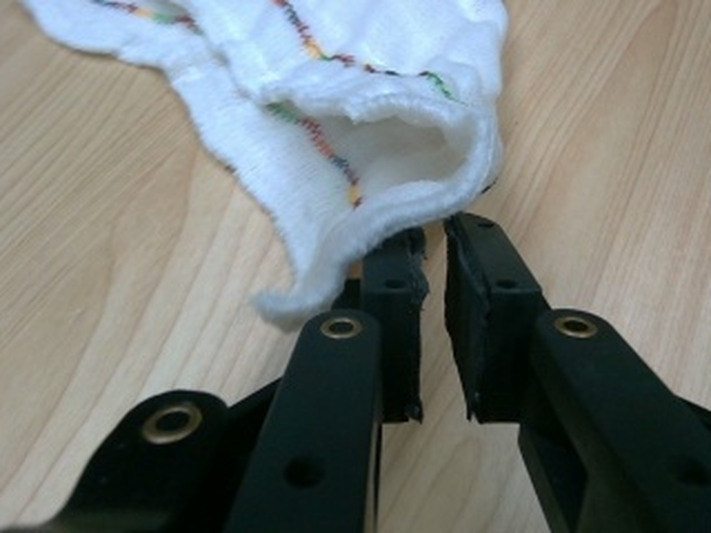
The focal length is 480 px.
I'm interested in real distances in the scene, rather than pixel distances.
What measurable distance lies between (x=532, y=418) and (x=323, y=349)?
0.122 feet

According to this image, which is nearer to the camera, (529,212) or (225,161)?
(529,212)

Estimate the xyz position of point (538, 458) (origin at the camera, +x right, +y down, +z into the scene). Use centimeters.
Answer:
(2.9, 3.0, 7.3)

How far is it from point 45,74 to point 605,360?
9.16 inches

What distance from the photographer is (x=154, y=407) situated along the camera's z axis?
2.58 inches

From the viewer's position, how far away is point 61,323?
15.3 cm

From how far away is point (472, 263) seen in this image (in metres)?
0.09

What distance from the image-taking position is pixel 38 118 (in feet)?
0.64

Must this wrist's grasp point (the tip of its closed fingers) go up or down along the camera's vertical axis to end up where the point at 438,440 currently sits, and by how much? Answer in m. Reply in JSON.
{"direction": "down", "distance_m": 0.050}

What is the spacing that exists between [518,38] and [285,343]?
0.15 metres

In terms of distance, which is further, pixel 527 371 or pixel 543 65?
pixel 543 65

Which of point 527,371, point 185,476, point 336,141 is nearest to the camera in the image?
point 185,476

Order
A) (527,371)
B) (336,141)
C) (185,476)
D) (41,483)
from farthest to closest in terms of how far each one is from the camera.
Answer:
1. (336,141)
2. (41,483)
3. (527,371)
4. (185,476)

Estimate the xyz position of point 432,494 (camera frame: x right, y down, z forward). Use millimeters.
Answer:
(19, 57, 118)

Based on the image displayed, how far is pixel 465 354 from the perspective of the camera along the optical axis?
0.09 m

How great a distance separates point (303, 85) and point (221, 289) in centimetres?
7.1

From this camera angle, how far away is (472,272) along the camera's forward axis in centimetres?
8.9

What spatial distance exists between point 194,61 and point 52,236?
8.4cm

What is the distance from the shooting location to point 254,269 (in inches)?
6.02

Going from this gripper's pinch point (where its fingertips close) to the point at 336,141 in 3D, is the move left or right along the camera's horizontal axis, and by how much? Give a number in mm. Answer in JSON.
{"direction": "left", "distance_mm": 20}

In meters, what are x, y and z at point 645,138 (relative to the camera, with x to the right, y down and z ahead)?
(0.099, -0.044, 0.156)

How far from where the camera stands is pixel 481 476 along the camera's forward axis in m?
0.12

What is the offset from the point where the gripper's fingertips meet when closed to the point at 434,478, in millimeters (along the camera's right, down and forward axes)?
(6, 58, 13)

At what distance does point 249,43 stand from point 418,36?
6.5 cm

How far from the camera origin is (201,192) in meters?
0.17

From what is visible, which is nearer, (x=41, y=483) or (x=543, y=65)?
(x=41, y=483)

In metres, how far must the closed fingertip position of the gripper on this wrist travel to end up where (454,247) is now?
0.01
